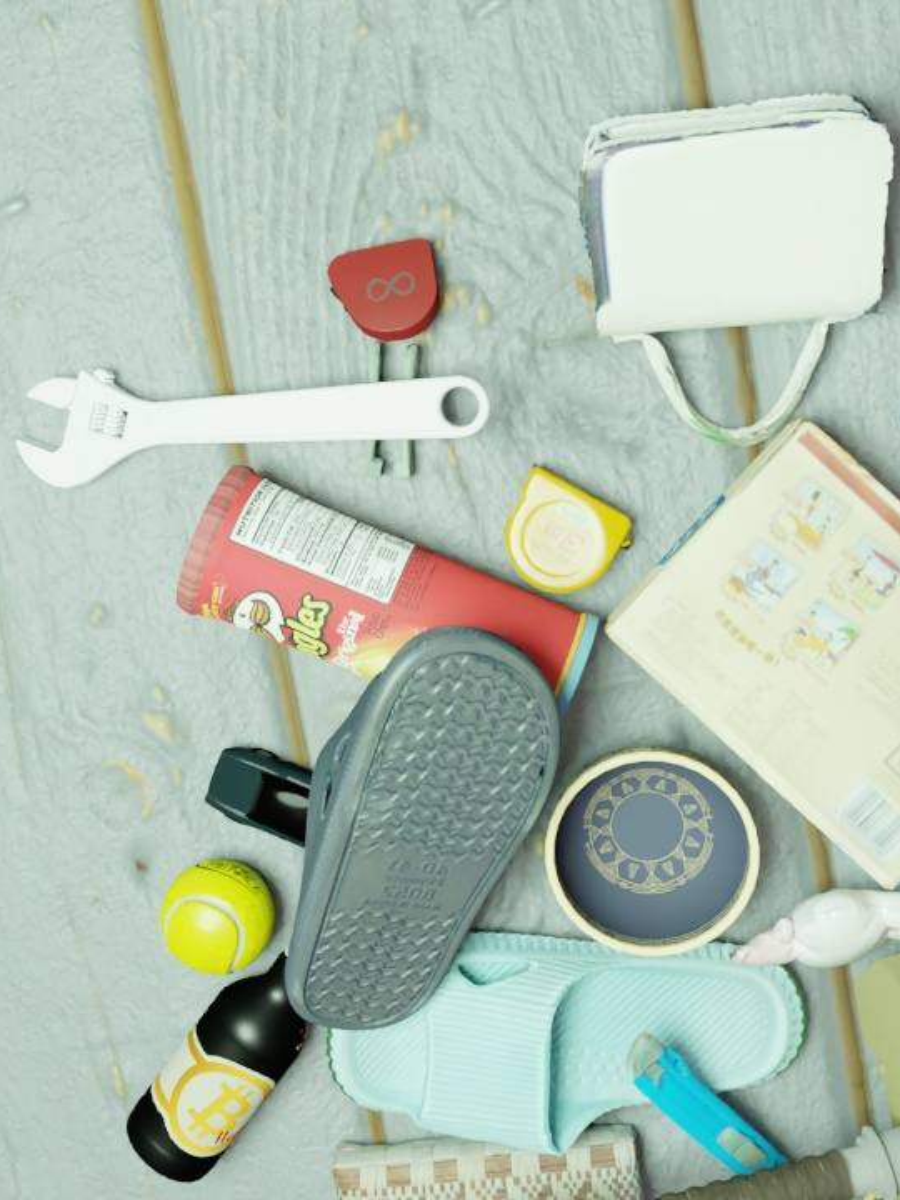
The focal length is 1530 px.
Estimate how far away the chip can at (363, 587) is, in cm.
82.9
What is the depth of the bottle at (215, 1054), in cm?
89.1
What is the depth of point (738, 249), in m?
0.76
